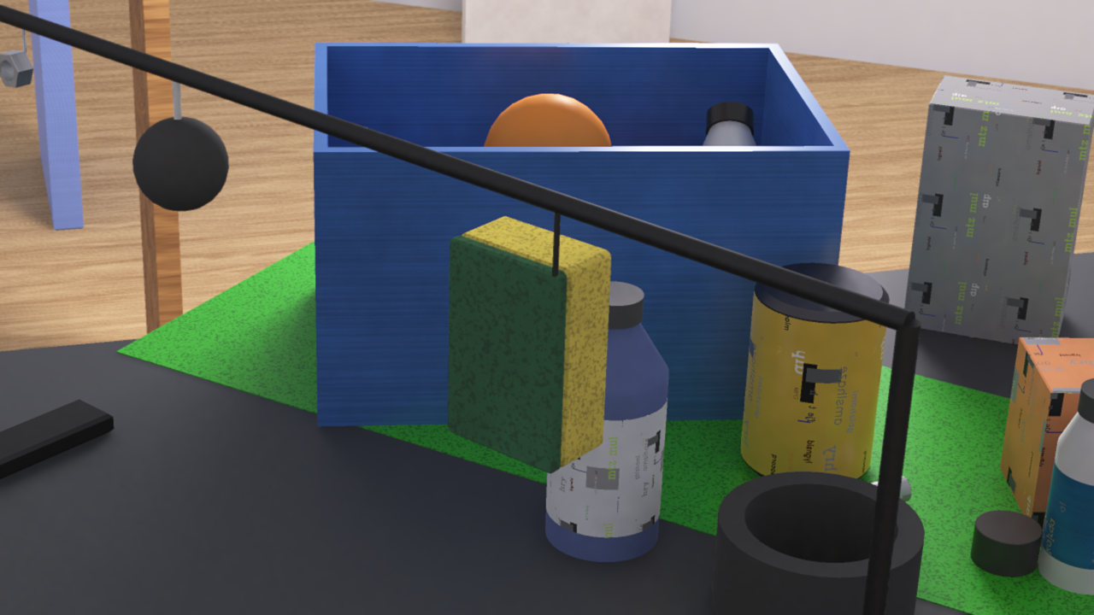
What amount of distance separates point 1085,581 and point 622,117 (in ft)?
1.472

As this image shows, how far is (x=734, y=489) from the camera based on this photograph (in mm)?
1017

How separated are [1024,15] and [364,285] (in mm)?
3414

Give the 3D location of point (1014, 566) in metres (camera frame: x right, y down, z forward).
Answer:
(0.242, 0.135, 1.037)

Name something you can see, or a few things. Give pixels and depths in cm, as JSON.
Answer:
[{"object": "can", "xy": [812, 379], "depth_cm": 108.2}, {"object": "box", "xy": [998, 208], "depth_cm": 126.6}]

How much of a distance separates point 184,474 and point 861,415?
376mm

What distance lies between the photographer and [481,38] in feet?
14.145

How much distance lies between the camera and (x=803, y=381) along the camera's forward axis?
1.084 m

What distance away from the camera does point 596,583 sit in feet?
3.352

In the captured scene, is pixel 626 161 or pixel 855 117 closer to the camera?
pixel 626 161

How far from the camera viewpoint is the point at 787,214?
1137mm

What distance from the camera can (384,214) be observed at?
1.112 metres

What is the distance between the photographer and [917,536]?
981 mm

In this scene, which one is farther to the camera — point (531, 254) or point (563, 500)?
point (563, 500)

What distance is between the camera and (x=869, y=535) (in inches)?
40.19

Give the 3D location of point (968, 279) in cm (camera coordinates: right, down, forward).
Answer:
(27.2, -1.8, 129.1)

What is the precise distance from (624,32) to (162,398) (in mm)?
3301

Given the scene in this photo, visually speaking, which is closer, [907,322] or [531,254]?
[907,322]
